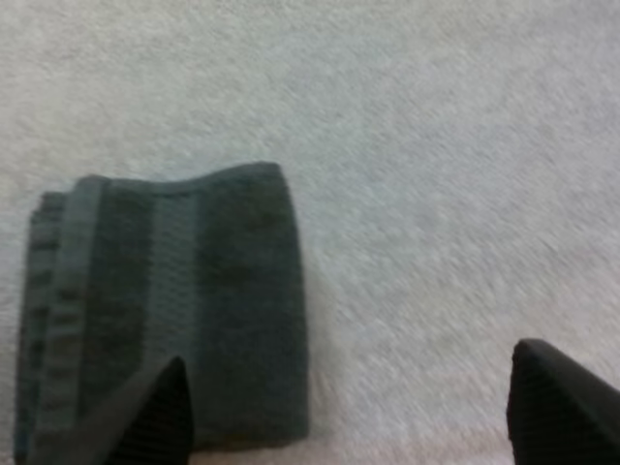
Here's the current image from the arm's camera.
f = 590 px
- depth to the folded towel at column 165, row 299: 12.2 inches
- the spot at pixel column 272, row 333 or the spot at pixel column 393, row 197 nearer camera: The spot at pixel column 272, row 333
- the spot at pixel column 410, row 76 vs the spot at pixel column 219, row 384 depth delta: 3.8 inches
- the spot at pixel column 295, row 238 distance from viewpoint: 12.5 inches
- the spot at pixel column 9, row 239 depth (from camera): 13.7 inches
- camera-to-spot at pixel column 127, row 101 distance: 14.9 inches
